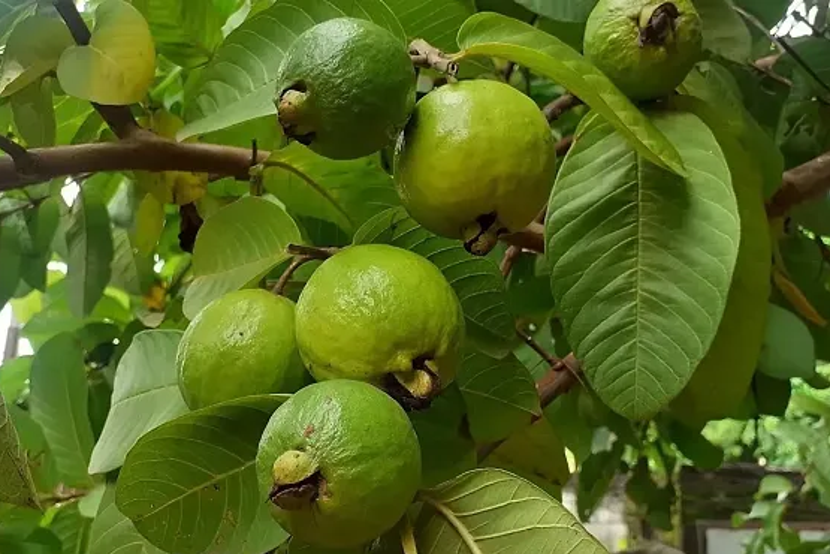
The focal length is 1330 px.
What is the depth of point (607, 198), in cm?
51.2
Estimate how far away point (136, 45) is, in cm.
57.0
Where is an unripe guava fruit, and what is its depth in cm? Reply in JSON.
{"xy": [476, 162], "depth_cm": 44.8}
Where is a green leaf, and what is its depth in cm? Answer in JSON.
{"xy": [640, 259], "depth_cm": 50.6}
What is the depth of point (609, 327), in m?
0.504
